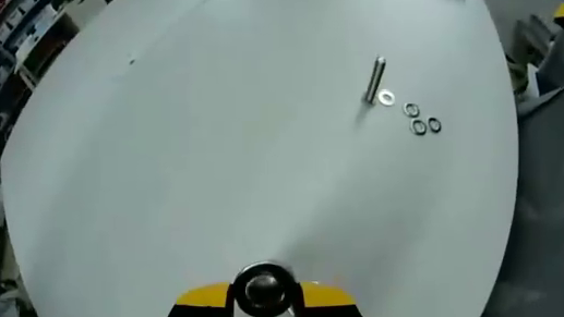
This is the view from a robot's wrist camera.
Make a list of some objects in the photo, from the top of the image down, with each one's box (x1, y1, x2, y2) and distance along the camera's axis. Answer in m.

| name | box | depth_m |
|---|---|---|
| metal bolt | [363, 57, 386, 105] | 0.155 |
| metal bolt | [245, 273, 285, 307] | 0.117 |

